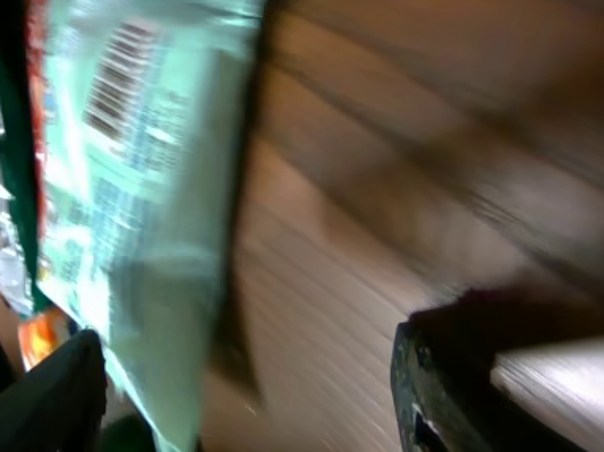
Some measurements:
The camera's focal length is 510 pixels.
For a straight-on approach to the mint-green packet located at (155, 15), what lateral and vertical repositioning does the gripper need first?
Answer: left 17 mm; up 59 mm
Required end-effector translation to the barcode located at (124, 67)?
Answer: left 24 mm; up 49 mm; forward 33 mm
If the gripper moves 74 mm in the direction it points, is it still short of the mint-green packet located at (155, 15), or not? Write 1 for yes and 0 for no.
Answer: 0
